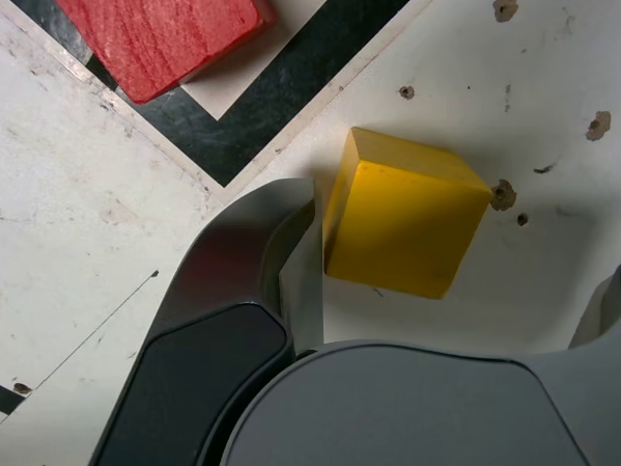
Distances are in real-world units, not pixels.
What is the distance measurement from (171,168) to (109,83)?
0.036 metres

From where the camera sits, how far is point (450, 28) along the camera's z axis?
0.136 meters

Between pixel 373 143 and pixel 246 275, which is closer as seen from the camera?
pixel 246 275

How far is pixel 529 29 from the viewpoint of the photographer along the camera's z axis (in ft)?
0.446

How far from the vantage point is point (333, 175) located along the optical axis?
0.521 feet

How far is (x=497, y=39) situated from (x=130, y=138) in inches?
5.37

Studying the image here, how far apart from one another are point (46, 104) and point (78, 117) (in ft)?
0.039

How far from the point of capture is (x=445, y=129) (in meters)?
0.151

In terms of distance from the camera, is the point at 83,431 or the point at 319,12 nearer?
the point at 319,12

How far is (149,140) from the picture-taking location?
0.503ft

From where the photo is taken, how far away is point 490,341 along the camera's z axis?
0.197 m

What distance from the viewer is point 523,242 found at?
17.2cm

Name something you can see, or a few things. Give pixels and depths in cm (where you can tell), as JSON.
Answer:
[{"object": "yellow cube", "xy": [398, 228]}, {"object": "red cube", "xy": [153, 31], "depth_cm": 10.0}]

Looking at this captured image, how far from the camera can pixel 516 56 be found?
14.0 cm

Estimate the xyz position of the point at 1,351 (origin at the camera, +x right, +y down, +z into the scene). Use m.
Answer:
(-0.156, 0.060, 0.201)

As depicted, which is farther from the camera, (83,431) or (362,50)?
(83,431)

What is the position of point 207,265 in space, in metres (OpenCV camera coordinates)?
(-0.021, 0.007, 0.084)

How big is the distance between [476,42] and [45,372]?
0.816 feet
